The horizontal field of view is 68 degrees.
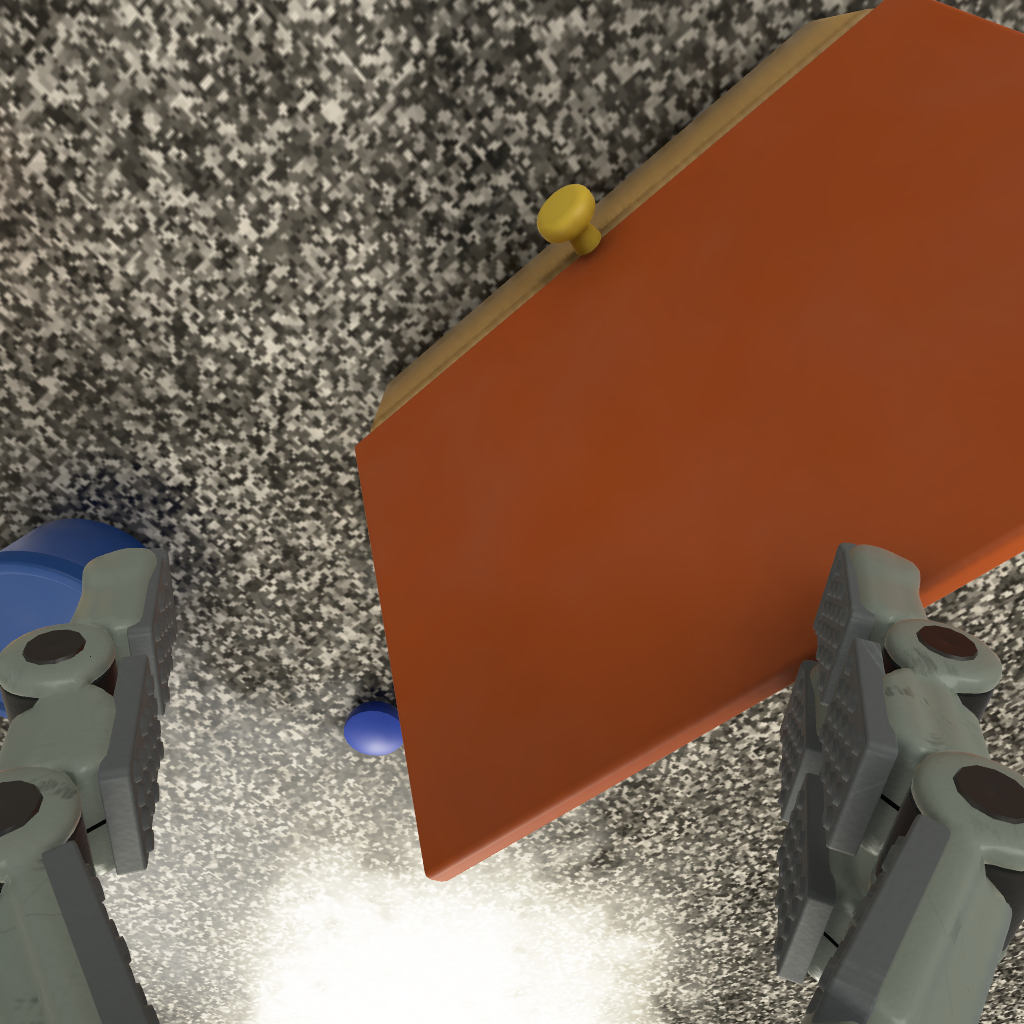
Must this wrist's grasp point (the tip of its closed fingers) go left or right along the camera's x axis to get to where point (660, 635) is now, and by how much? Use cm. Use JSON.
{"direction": "right", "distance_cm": 3.7}

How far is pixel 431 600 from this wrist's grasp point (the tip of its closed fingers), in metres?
0.08

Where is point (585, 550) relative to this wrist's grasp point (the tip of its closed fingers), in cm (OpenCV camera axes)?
(2.2, -1.0, 5.1)

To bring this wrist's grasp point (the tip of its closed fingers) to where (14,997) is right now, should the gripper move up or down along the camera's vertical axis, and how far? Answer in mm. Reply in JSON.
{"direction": "down", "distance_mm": 26}

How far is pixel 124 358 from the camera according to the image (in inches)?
12.98

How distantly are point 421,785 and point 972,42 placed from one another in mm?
235

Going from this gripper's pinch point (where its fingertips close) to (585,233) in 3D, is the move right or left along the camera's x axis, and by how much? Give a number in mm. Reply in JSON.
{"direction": "right", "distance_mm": 27}

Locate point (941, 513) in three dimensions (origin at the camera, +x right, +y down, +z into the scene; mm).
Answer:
(82, 0, 146)

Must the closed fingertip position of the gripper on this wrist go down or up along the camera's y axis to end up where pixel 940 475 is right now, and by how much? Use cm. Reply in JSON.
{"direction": "up", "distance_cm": 2.7}

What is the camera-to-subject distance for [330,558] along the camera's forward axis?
381 millimetres

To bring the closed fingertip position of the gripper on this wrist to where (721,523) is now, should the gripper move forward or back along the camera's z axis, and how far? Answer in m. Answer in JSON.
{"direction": "forward", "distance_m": 0.030}

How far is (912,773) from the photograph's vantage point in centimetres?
9.0

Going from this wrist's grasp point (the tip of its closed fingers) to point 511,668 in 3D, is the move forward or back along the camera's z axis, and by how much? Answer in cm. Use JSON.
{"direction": "forward", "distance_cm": 4.8}

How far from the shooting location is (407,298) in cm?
32.0

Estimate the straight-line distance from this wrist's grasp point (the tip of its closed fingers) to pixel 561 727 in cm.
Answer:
4.5

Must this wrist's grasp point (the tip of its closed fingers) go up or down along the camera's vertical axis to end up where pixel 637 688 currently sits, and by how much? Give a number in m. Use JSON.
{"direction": "down", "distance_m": 0.019}

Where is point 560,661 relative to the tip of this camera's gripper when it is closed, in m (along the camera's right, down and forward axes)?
(0.015, 0.016, 0.040)

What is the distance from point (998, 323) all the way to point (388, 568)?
0.17 metres

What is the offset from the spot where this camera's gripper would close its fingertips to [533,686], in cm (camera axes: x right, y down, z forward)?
(0.9, 2.3, 4.1)

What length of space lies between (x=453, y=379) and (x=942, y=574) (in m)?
0.17
